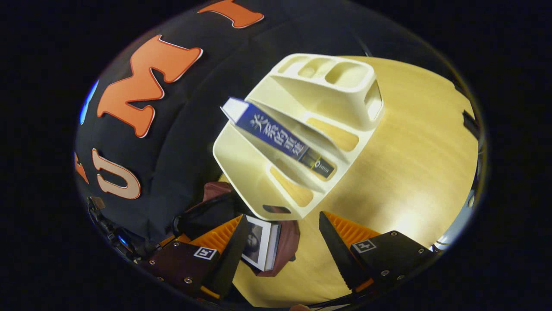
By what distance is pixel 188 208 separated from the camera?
23.37 inches

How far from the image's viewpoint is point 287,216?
0.852 ft

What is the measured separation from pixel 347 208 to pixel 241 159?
285mm

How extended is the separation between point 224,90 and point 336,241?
1.794 feet

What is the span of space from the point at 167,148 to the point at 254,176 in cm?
37.0

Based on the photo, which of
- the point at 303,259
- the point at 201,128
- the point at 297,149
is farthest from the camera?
the point at 201,128

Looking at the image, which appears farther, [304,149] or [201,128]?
[201,128]

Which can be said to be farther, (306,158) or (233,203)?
(233,203)

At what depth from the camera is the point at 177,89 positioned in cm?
29.9

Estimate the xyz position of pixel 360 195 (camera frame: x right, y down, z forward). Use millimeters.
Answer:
(172, 84, 235)

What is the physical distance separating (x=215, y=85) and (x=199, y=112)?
0.403 ft

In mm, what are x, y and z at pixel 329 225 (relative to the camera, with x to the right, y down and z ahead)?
(50, 70, 109)

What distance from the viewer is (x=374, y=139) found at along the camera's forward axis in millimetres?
247

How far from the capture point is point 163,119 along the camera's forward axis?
33.7 centimetres

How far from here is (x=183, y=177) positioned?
0.497 metres

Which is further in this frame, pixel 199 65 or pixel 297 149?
pixel 199 65

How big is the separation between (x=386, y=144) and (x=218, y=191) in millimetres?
536

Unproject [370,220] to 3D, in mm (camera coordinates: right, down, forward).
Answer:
(186, 138, 199)

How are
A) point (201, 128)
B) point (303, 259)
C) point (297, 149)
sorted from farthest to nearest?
1. point (201, 128)
2. point (303, 259)
3. point (297, 149)

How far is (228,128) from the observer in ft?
0.985

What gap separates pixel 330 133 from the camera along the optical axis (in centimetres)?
32.1

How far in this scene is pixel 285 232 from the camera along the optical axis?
0.268 metres

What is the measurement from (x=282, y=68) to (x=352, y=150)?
0.882 feet
